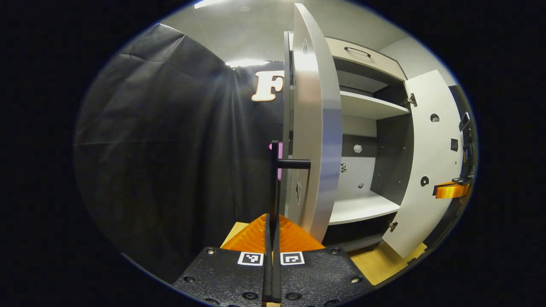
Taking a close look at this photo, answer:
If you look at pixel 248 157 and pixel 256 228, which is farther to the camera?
pixel 248 157

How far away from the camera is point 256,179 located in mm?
366

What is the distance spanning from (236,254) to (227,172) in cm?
29.6

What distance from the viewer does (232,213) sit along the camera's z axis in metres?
0.336

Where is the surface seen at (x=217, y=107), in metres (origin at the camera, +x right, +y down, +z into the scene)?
(-0.137, -0.139, 0.304)

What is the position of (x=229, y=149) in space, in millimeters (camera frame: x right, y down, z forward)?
(-110, -18, 337)

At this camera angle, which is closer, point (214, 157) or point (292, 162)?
point (292, 162)

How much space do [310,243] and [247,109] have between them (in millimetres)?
360

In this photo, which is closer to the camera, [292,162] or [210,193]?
[292,162]

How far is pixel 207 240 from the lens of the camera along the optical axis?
0.914ft

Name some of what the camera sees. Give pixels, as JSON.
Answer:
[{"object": "yellow wooden tabletop", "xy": [384, 264]}]

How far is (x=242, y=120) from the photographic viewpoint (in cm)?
34.8

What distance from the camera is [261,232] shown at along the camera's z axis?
0.090 metres

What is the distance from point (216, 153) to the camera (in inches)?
12.32

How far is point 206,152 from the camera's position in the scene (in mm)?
295

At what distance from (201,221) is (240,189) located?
146mm

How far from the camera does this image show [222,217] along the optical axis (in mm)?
314

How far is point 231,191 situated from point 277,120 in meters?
0.247
